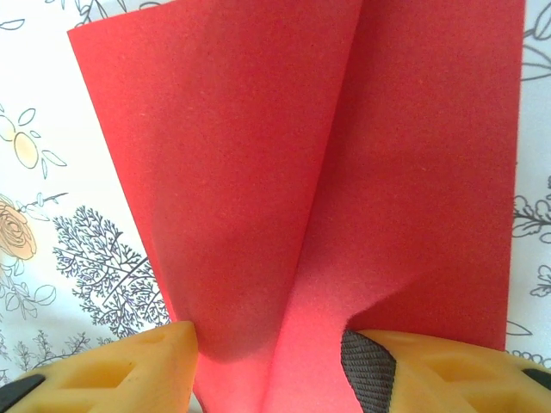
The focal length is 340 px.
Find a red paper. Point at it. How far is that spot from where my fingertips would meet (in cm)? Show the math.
Where the fingertips would meet: at (282, 334), depth: about 9.3 cm
Red paper: at (220, 98), depth: about 6.5 cm
Ahead = object depth - fingertip depth = 6.5 - 9.3 = -2.8 cm
Right of the fingertips: about -1.2 cm
Down from the fingertips: about -5.7 cm
Total distance = sqrt(ahead^2 + right^2 + down^2) = sqrt((-2.8)^2 + (-1.2)^2 + (-5.7)^2) = 6.5 cm
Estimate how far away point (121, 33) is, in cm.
6.8
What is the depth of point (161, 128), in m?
0.073
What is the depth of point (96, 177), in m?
0.089
